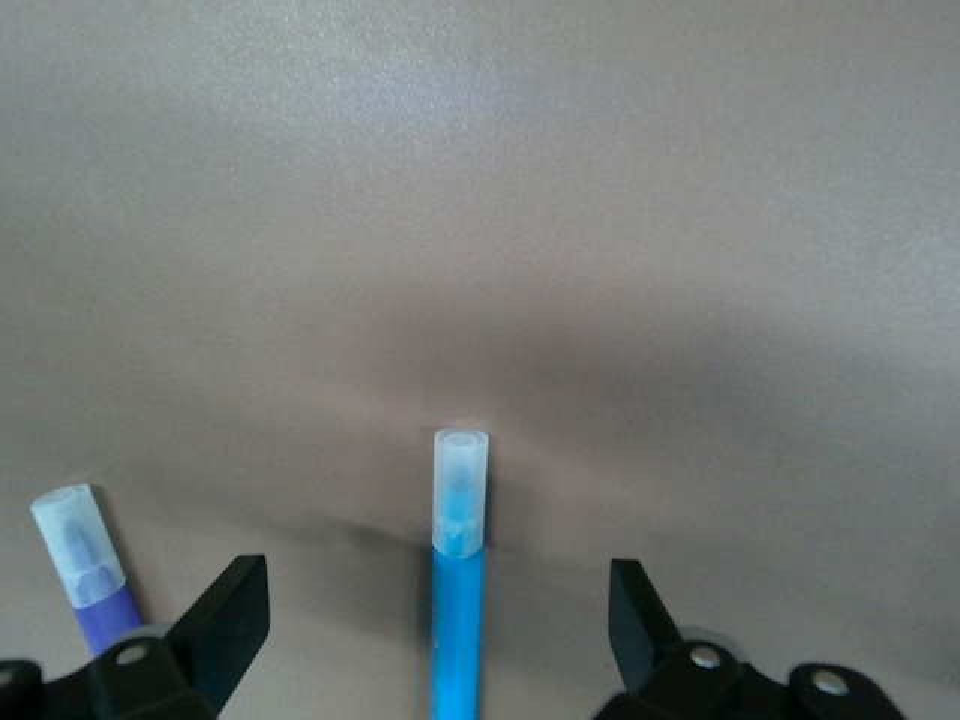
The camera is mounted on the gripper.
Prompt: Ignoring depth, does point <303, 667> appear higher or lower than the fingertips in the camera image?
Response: Lower.

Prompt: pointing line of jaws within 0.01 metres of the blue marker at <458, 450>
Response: No.

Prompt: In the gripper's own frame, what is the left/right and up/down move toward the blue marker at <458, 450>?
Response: Right: 0.004 metres, then up: 0.034 metres.

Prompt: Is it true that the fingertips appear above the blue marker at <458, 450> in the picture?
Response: No.

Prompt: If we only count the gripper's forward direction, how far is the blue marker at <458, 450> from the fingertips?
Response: Approx. 0.008 metres.

